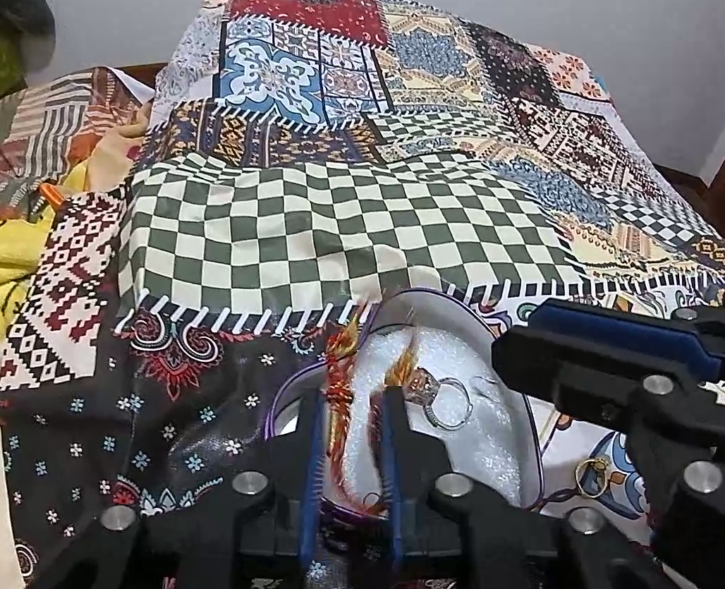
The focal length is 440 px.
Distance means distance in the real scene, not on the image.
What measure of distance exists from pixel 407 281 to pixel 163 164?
0.584 feet

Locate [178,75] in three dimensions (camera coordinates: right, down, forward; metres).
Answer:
(-0.224, -0.268, 0.449)

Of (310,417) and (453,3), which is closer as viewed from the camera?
(310,417)

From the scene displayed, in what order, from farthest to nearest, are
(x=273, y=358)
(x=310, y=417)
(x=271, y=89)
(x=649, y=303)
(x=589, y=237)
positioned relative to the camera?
(x=271, y=89), (x=589, y=237), (x=649, y=303), (x=273, y=358), (x=310, y=417)

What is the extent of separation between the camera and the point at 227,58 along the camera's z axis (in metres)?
0.437

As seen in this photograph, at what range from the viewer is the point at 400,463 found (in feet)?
0.285

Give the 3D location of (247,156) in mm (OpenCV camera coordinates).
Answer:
(-102, -123, 363)

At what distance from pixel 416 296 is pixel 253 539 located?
0.127 m

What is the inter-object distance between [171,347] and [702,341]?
185mm

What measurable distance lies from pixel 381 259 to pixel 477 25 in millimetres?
676

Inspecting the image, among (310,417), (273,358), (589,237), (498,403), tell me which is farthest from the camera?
(589,237)

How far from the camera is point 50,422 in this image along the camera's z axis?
0.481 ft

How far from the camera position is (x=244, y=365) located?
183mm

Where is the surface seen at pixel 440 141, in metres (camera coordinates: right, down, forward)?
(0.074, -0.144, 0.387)

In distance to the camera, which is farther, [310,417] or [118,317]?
[118,317]

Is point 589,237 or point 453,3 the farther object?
point 453,3

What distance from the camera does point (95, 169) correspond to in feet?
1.261

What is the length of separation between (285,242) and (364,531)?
0.476 ft

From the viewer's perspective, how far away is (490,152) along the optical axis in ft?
1.214

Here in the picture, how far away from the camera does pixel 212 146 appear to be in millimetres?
372

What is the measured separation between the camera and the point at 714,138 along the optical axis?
1.599 m

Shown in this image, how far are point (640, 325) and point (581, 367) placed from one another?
26 millimetres

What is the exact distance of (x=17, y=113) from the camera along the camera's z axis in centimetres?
63.9
